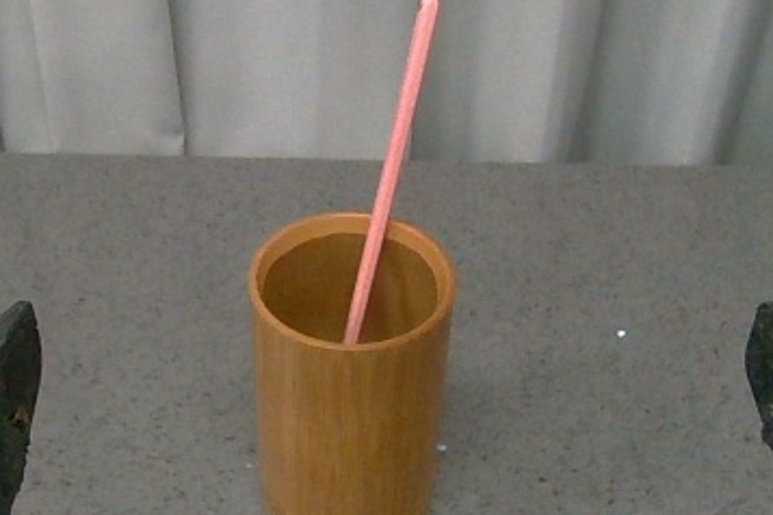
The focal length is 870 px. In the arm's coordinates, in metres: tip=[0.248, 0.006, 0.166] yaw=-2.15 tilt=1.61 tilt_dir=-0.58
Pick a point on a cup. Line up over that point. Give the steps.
Cup: at (345, 412)
Going straight down, the gripper lands: below the image
Offset right in the image ≈ 0.001 m
Offset up in the image ≈ 0.159 m
Image right, in the arm's axes = (cos(yaw), sin(yaw)) = (cos(-2.15), sin(-2.15)) = (-0.547, -0.837)
Image up, in the arm's axes = (-sin(yaw), cos(yaw)) = (0.837, -0.547)
Move = offset right × image right + offset up × image up = 0.001 × (-0.547, -0.837) + 0.159 × (0.837, -0.547) = (0.133, -0.088) m
Goal = tip + move = (0.248, 0.006) + (0.133, -0.088) = (0.381, -0.082) m
Distance to move = √(0.133² + (-0.088)²) = 0.159 m
Lined up already (within 0.02 m)? 0.159 ≥ 0.02, so no
